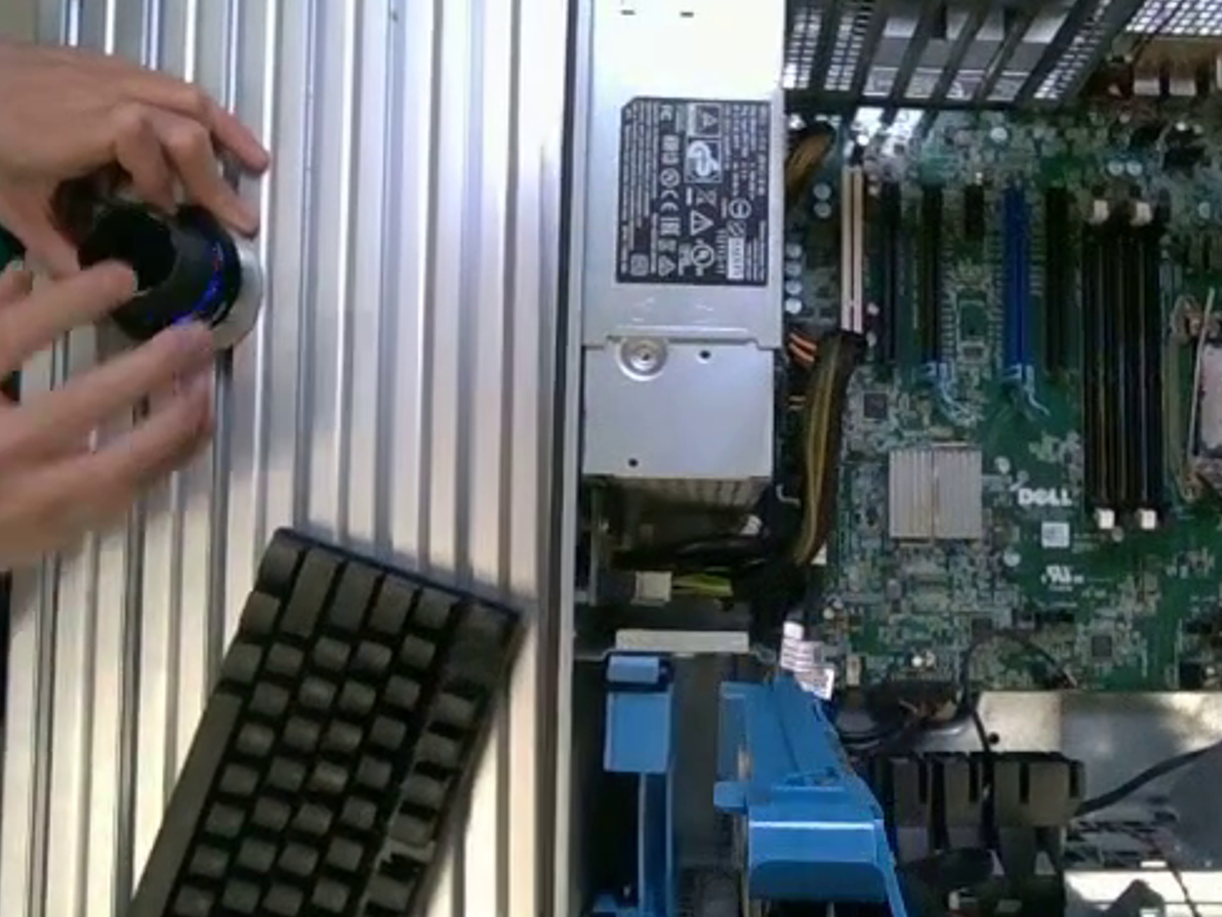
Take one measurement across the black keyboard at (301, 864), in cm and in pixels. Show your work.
True span: about 12.1 cm
Edges: (165, 811), (415, 909)
Span in pixels = sqrt((415 - 165)^2 + (909 - 811)^2) = 269 px
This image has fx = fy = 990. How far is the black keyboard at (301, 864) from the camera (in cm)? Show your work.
Distance = focal length * true span / span in pixels = 990 * 12.1 / 269 = 44.5 cm
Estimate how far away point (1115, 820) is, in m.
0.450
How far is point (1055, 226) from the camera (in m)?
0.480
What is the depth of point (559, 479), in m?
0.333
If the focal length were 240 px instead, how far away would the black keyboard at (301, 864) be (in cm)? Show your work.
Distance = focal length * true span / span in pixels = 240 * 12.1 / 269 = 10.8 cm
